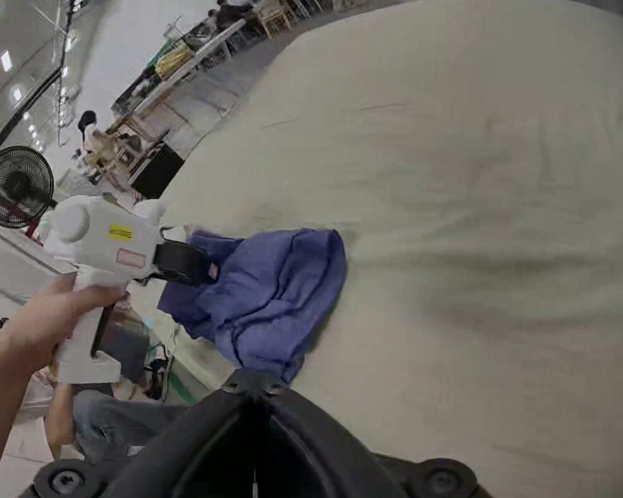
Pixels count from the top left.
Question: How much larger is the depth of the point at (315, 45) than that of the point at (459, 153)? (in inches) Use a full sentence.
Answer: In this image, the point at (315, 45) is behind the point at (459, 153) by roughly 23 in.

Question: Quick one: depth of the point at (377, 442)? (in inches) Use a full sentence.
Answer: The camera sees the point at (377, 442) at a depth of 8 in.

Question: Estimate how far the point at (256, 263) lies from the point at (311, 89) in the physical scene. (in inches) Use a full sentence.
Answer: From the point at (311, 89) to the point at (256, 263) it is 23 in.

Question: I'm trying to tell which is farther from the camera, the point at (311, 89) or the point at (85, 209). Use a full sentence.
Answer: Comparing the point at (311, 89) with the point at (85, 209), the object at greater depth is the point at (311, 89).

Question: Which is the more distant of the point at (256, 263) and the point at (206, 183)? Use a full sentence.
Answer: Between the point at (206, 183) and the point at (256, 263), the one that lies farther from the camera is the point at (206, 183).

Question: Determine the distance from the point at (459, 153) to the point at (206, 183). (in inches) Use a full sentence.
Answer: The 3D distance between the point at (459, 153) and the point at (206, 183) comes to 23 in.

